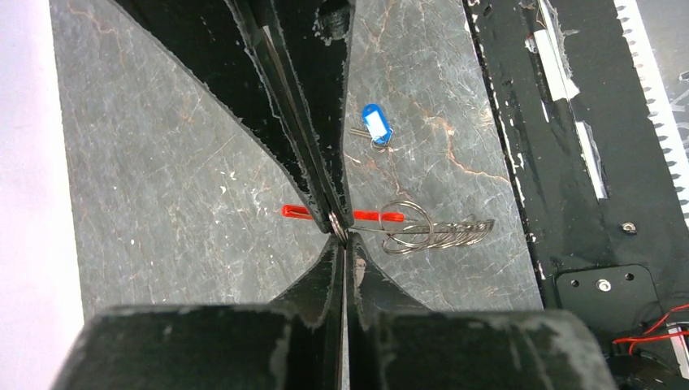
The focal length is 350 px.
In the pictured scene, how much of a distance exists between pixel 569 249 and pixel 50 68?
89.0cm

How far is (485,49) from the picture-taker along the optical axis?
0.349 m

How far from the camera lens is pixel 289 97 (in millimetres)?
86

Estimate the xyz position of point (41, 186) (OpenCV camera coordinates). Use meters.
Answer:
(-0.545, -0.017, 0.614)

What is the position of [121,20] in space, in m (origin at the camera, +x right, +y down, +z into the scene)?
(-0.382, -0.293, 0.580)

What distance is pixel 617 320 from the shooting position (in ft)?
0.970

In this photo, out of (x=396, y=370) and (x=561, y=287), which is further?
(x=561, y=287)

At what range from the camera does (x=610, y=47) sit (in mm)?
305

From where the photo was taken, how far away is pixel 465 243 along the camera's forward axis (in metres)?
0.351

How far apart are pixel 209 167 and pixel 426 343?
506 millimetres

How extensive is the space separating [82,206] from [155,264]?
0.683 ft

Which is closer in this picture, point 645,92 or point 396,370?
point 396,370

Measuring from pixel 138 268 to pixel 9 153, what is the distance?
0.307 m

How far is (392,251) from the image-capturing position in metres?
0.376

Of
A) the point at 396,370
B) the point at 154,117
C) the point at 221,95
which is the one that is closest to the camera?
the point at 396,370

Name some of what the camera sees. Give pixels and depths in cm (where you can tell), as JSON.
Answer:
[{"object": "blue-capped key", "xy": [374, 126], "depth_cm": 39.0}, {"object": "small metal ring", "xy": [335, 224]}, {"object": "black base rail", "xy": [569, 162], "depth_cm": 31.6}, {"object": "red keyring", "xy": [382, 216]}]

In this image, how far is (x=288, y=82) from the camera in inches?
3.25

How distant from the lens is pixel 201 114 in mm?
500
